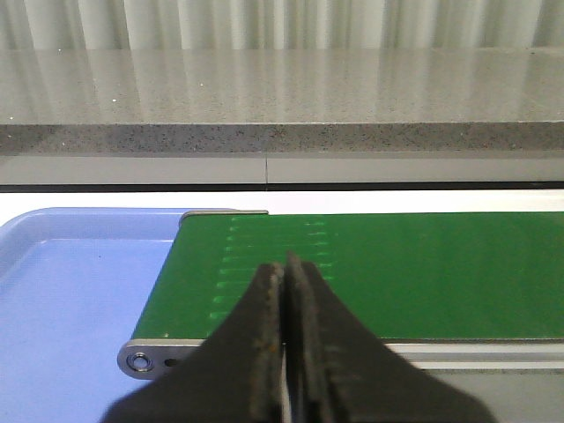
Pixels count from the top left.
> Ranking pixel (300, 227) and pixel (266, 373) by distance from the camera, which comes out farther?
Pixel (300, 227).
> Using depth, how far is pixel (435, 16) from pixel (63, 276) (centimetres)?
94.0 centimeters.
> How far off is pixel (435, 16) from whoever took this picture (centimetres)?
99.7 centimeters.
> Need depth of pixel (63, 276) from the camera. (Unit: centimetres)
41.4 centimeters.
